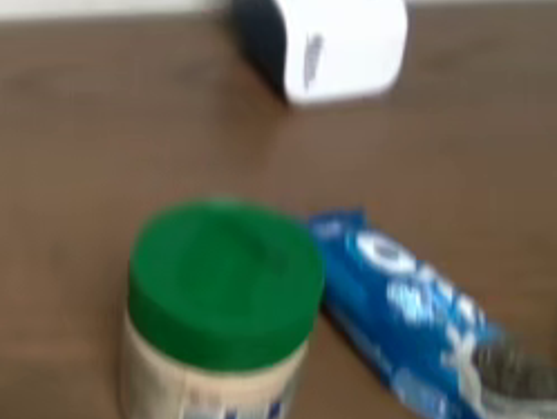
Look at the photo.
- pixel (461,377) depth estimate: 30.5 cm
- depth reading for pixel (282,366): 24.6 cm
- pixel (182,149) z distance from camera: 44.5 cm
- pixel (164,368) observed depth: 23.8 cm
